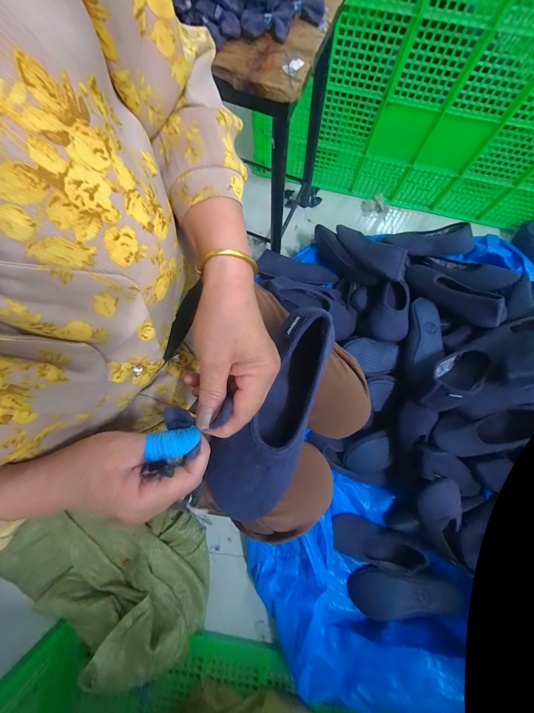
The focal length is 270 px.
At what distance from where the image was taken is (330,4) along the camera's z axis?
1.379ft

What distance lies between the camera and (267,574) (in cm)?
66.9

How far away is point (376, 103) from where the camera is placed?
67.9 cm

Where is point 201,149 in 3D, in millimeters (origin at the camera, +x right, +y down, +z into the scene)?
(-54, -169, 217)

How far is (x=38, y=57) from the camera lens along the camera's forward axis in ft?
0.366

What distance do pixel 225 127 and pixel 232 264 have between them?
120 mm

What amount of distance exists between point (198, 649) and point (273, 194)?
113.0 centimetres

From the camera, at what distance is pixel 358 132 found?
76.1 cm

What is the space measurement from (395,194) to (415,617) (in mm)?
1227

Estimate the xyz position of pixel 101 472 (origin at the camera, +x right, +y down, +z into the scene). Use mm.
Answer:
(-120, 85, 194)

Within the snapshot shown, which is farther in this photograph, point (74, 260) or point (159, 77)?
point (159, 77)

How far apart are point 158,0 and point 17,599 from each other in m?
1.184

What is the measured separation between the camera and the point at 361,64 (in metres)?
0.614

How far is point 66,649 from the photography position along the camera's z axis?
2.097ft

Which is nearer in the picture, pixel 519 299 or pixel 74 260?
pixel 74 260

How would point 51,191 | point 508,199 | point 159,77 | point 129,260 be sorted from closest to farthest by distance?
point 51,191, point 129,260, point 159,77, point 508,199

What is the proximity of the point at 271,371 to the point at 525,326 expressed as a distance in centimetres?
83.6

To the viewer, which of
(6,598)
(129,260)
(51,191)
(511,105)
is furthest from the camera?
(6,598)

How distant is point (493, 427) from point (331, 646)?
2.189ft

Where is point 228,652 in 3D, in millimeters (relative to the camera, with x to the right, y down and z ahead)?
(-100, 761, 685)

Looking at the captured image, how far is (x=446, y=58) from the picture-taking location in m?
0.575

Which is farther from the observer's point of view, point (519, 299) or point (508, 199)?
point (508, 199)

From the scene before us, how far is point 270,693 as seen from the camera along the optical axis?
2.128 feet
